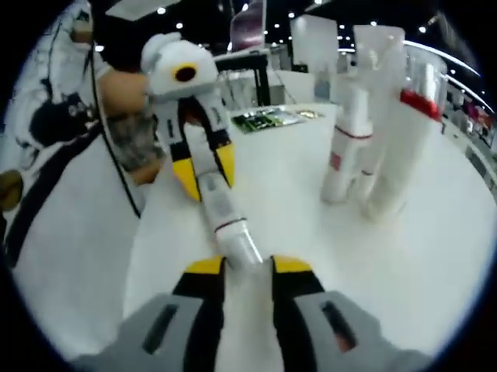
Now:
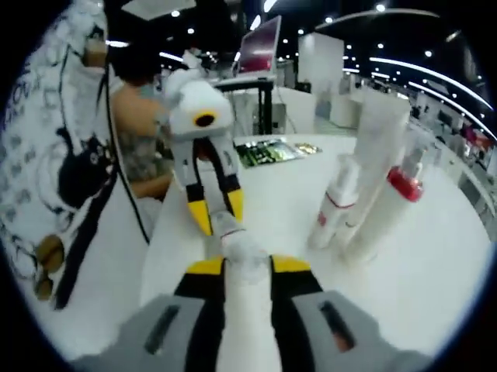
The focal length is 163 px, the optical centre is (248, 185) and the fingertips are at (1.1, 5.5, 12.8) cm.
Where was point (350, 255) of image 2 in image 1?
[373, 208]
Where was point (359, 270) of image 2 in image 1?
[387, 225]
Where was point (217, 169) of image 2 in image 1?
[207, 128]
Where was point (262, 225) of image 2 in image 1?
[263, 185]
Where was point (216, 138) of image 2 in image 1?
[202, 96]
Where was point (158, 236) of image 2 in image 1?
[149, 209]
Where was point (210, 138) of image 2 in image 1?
[196, 96]
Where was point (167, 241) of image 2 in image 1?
[158, 215]
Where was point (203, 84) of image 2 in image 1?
[184, 43]
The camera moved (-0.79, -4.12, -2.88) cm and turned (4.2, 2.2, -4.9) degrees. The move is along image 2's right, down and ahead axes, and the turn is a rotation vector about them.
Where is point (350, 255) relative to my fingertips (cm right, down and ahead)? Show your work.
Match in image 1: (373, 208)
Lens distortion: too large to triangulate
Depth by eye ~ 15.3 cm
Right of the camera ~ 12.1 cm
Down from the camera ~ 8.4 cm
Offset = (right, down, depth) - fingertips = (12.1, 8.4, 15.3) - (1.1, 5.5, 12.8) = (11.0, 2.9, 2.5) cm
Between the fingers? no
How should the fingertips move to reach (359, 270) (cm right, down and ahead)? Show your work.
Match in image 1: (387, 225)
Lens distortion: too large to triangulate
Depth by eye ~ 15.0 cm
Right of the camera ~ 14.1 cm
Down from the camera ~ 11.0 cm
Offset = (right, down, depth) - fingertips = (14.1, 11.0, 15.0) - (1.1, 5.5, 12.8) = (13.0, 5.5, 2.2) cm
Between the fingers? no
